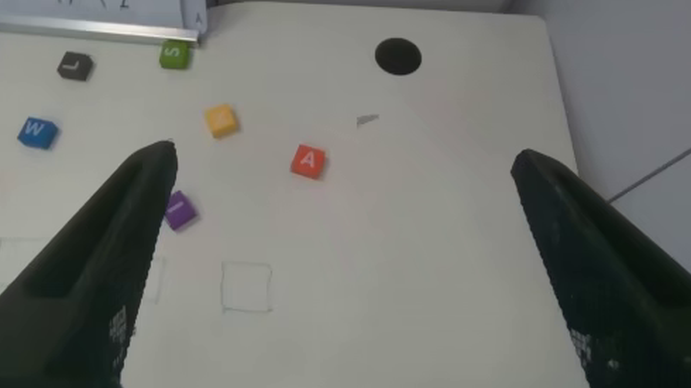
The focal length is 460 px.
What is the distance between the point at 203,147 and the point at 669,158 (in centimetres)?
45.8

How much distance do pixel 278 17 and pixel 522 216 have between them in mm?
385

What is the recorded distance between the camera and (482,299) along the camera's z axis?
1.552 feet

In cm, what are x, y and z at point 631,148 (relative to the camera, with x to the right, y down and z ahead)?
(28.5, -4.6, 48.0)

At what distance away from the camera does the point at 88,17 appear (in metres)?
0.54

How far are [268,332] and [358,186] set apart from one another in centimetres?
17.9

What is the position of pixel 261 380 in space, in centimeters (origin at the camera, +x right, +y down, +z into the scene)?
(-7.8, 17.2, 42.3)

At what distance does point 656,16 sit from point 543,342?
0.32 m

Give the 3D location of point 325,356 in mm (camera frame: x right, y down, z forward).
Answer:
(-20, 153, 437)

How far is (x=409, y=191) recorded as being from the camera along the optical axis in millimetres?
512

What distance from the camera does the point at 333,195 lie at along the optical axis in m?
0.50

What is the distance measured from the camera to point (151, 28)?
1.779 ft

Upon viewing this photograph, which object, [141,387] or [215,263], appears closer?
[141,387]

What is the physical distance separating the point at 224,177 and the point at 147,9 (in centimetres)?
23.5

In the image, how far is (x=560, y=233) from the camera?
0.350ft

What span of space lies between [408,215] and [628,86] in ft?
0.84

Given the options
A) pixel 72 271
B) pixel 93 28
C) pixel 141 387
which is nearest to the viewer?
pixel 72 271

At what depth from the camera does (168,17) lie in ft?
1.76

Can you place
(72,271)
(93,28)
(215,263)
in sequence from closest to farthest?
(72,271) → (215,263) → (93,28)

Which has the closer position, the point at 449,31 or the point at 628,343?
the point at 628,343

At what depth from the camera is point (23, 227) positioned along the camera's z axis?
45.3 cm

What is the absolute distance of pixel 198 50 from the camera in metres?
0.56

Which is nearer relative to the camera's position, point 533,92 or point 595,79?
point 595,79
